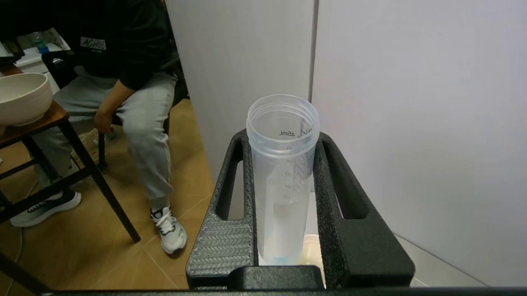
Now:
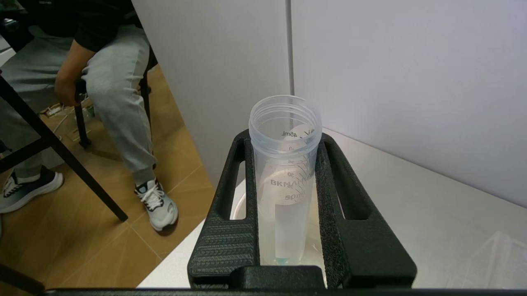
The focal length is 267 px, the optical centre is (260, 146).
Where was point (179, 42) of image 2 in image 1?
[217, 112]
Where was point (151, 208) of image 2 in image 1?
[164, 232]
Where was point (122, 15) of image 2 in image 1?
[158, 66]
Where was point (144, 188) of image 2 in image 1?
[159, 214]
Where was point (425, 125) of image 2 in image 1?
[385, 205]
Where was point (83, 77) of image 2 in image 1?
[119, 115]
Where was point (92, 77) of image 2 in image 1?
[129, 118]
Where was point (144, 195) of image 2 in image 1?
[159, 220]
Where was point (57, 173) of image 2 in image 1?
[76, 193]
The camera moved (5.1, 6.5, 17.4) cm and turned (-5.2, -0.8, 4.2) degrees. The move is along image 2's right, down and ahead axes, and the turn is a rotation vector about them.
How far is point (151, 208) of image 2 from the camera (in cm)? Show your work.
In image 1: (164, 232)
Lens distortion: small
Corrected for the turn = (164, 232) rotated by (5.2, 0.8, -4.2) degrees = (176, 212)
Parallax in x = 176 - 151 = 25 px
Pixels from centre = 176 - 260 = -84 px
Depth = (focal length * move right - pixels from centre * move ahead) / parallax = (267 * 5.1 - (-84) * 17.4) / 25 = (1361.7 - (-1461.6)) / 25 = 2823.3 / 25 = 112.9 cm
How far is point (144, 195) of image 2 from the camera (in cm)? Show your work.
In image 1: (159, 220)
Lens distortion: small
Corrected for the turn = (159, 220) rotated by (5.2, 0.8, -4.2) degrees = (170, 201)
Parallax in x = 170 - 144 = 26 px
Pixels from centre = 170 - 260 = -90 px
Depth = (focal length * move right - pixels from centre * move ahead) / parallax = (267 * 5.1 - (-90) * 17.4) / 26 = (1361.7 - (-1566)) / 26 = 2927.7 / 26 = 112.6 cm
